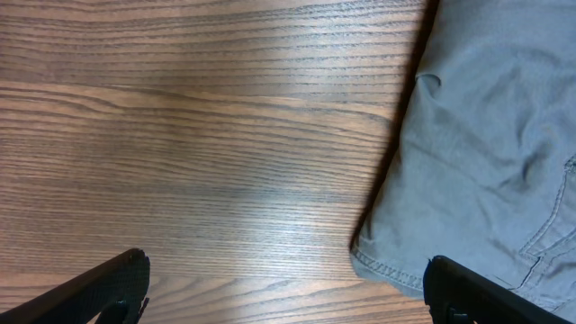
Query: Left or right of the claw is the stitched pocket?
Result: Right.
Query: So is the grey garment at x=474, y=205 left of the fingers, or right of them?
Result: Right.
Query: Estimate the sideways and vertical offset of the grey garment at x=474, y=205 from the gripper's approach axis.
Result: Right 15.0 cm, down 6.2 cm.
